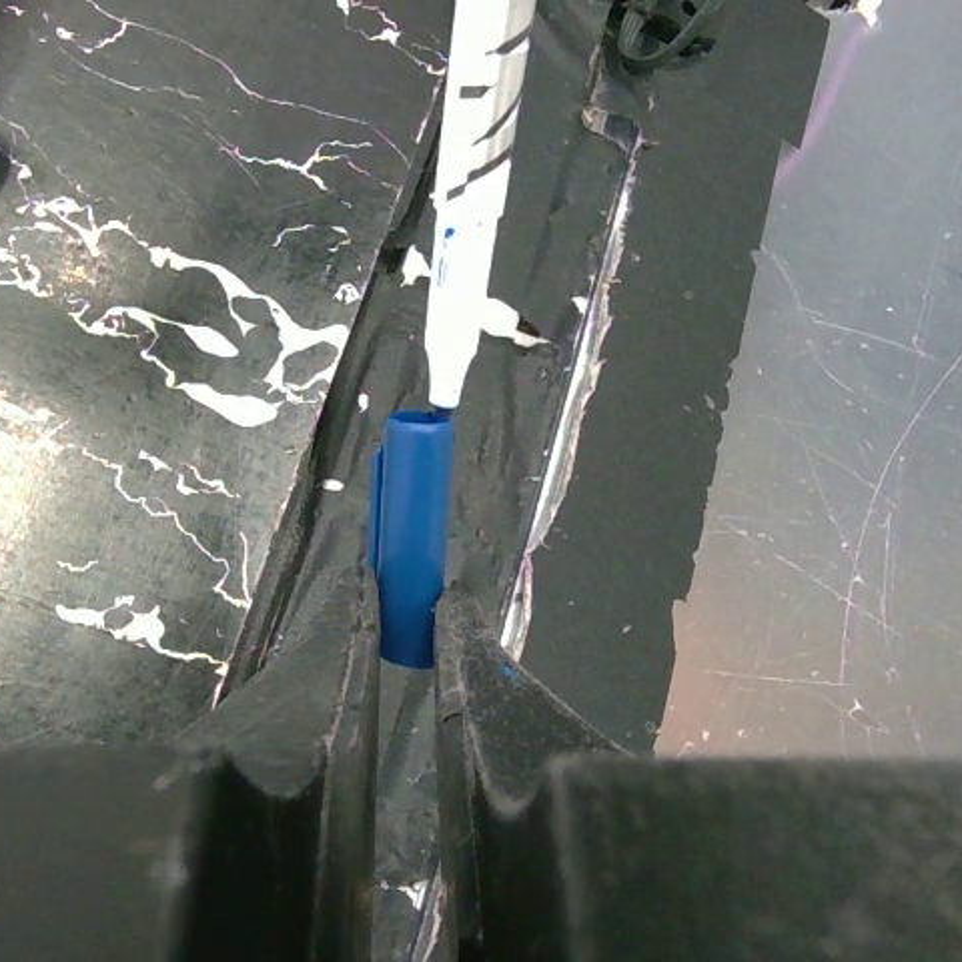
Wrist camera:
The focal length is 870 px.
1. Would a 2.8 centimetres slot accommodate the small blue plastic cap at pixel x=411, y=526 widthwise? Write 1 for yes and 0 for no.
1
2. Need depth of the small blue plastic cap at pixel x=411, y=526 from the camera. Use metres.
0.136 metres
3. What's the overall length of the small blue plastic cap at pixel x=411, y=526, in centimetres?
4.1 centimetres
